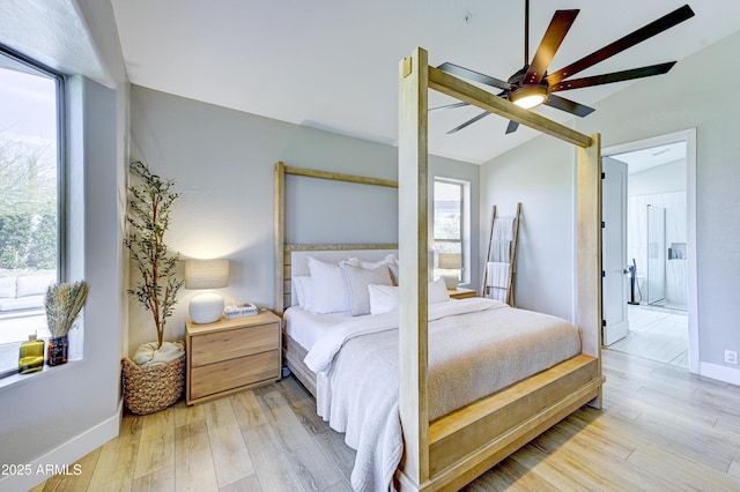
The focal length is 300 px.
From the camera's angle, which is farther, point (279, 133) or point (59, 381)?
point (279, 133)

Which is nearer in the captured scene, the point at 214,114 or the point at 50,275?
the point at 50,275

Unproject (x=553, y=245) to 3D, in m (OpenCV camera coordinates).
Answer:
(2.58, -0.01, 4.21)

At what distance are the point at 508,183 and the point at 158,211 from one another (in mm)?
4623

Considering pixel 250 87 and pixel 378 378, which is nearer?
pixel 378 378

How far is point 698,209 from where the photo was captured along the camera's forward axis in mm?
2936

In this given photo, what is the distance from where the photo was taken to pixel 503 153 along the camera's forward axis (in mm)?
4789

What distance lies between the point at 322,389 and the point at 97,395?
140 centimetres

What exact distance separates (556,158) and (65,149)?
5091 mm

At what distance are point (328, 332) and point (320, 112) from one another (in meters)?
2.31

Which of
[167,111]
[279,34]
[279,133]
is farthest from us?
[279,133]

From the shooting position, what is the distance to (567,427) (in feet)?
6.84

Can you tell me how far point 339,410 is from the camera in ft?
6.00

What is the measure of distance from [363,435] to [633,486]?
146 cm

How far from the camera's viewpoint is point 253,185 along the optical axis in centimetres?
308

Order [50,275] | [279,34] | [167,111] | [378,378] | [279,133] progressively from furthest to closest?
1. [279,133]
2. [167,111]
3. [279,34]
4. [50,275]
5. [378,378]

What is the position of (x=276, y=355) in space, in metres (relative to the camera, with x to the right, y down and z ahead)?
(-0.84, 0.98, 2.69)

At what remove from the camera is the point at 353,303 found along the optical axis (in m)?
2.82

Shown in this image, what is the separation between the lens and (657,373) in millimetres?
2936

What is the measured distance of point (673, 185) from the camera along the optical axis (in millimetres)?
5926

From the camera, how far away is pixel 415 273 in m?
1.28

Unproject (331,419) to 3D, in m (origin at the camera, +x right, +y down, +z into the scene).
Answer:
(-0.25, 1.10, 1.90)

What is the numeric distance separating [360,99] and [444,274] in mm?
2511
